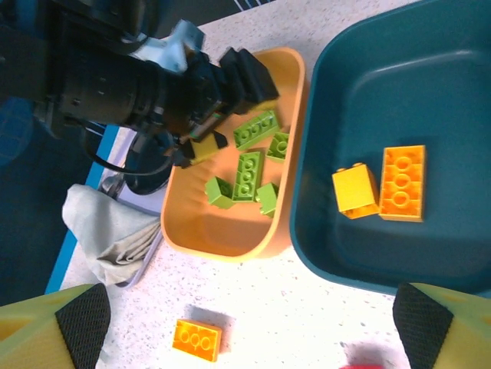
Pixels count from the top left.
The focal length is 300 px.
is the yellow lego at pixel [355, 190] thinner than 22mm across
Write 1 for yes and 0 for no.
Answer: 0
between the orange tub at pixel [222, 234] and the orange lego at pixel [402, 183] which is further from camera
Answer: the orange tub
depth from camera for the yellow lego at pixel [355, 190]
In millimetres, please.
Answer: 270mm
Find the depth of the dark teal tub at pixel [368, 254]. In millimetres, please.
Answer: 275mm
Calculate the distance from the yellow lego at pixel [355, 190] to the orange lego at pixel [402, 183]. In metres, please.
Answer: 0.039m
